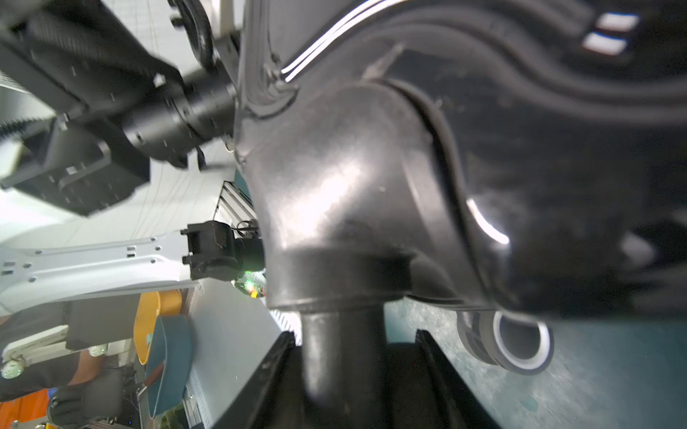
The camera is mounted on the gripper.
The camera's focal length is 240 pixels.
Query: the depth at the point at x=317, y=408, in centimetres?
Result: About 5.8 cm from the camera.
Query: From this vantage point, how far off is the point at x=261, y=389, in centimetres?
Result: Close to 6.0 cm.
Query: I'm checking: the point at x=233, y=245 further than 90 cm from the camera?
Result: nope
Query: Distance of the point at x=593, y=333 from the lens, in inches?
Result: The camera is 7.7 in from the point at x=593, y=333.
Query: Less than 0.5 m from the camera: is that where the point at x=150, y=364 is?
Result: nope
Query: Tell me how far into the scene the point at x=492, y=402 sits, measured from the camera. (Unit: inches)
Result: Looks like 9.1 in.
